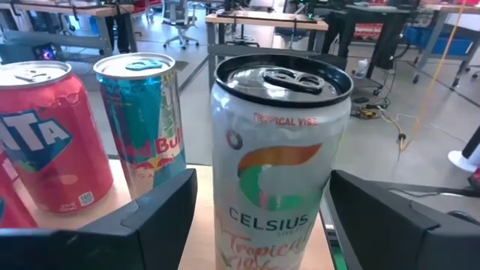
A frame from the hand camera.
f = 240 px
> If paper is unrolled rightward across the image from beyond both, which of the red strawberry Fanta can seen at (49, 133) or the blue Red Bull can seen at (136, 75) vanishes under it second? Format: JSON
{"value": "the blue Red Bull can"}
> Turning the photo 90 degrees so its right edge becomes the bottom, would the blue Red Bull can seen at (136, 75) be below or above the gripper? Format: JSON
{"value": "above"}
> Using top-left origin pixel coordinates, which of the red strawberry Fanta can seen at (49, 133) or the blue Red Bull can seen at (136, 75) has the maximum vertical coordinate? Format: JSON
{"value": "the red strawberry Fanta can"}
> Trimming the image from the bottom edge upward, which of the blue Red Bull can seen at (136, 75) or the red strawberry Fanta can seen at (49, 133) stays visible longer? Format: JSON
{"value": "the blue Red Bull can"}
